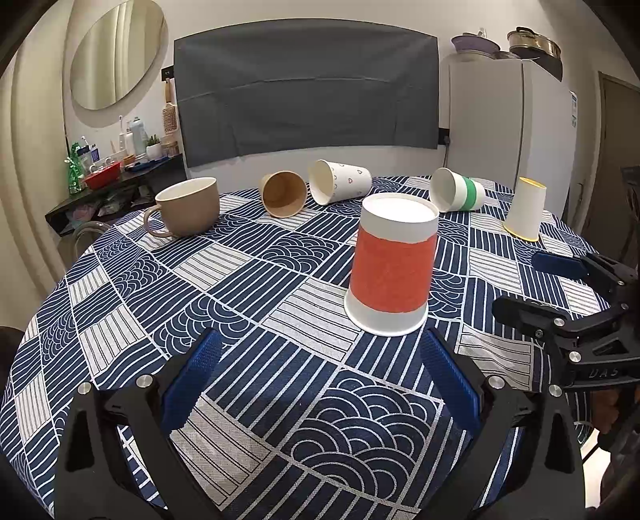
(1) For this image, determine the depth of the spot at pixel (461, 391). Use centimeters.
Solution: Estimated at 6.7 centimeters.
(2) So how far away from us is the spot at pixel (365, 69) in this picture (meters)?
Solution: 0.780 meters.
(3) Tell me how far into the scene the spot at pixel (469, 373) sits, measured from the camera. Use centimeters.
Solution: Its depth is about 7.1 centimeters.
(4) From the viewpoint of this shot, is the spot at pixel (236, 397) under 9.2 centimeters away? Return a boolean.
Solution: False
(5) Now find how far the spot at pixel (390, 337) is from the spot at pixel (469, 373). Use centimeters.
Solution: ~10.5 centimeters
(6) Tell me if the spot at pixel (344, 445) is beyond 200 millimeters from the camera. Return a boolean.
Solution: False
